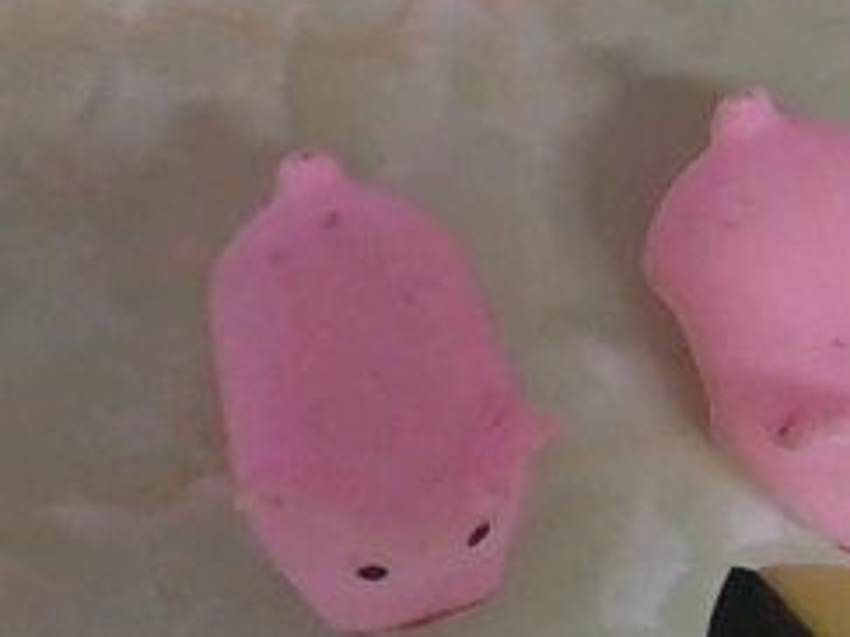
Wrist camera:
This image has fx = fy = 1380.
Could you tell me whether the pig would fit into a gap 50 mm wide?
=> yes
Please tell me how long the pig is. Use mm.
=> 45 mm
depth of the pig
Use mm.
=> 136 mm
